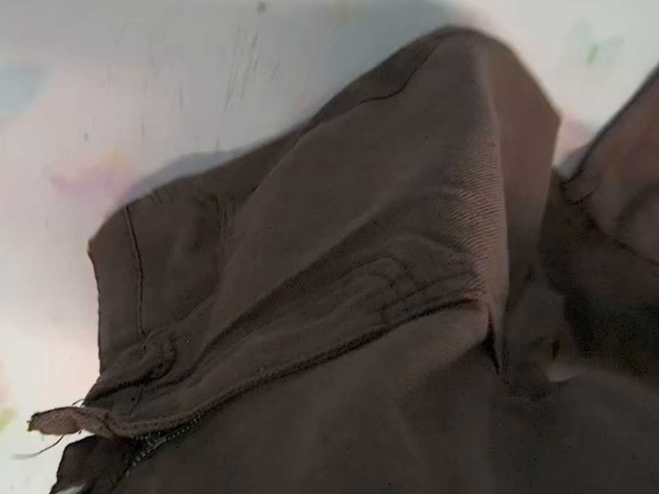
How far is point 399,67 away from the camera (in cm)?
36.2

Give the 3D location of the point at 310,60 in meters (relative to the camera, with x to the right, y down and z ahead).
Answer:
(-0.017, -0.132, 0.373)

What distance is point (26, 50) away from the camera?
0.34 metres

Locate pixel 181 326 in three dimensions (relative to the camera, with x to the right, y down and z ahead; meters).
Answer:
(-0.095, 0.048, 0.295)

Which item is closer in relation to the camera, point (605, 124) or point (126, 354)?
point (126, 354)

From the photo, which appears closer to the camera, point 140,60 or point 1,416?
point 1,416

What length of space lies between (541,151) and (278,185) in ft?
0.67

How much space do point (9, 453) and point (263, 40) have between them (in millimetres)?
332

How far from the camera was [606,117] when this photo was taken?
0.41m

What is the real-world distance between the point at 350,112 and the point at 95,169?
0.616ft

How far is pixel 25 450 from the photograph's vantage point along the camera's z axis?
0.31 m

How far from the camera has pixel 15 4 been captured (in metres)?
0.34

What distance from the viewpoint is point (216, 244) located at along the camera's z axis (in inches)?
12.81

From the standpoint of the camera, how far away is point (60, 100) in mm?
341

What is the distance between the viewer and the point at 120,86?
0.35 m

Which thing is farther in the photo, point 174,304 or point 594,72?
point 594,72

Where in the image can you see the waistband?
(288, 349)

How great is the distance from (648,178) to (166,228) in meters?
0.37
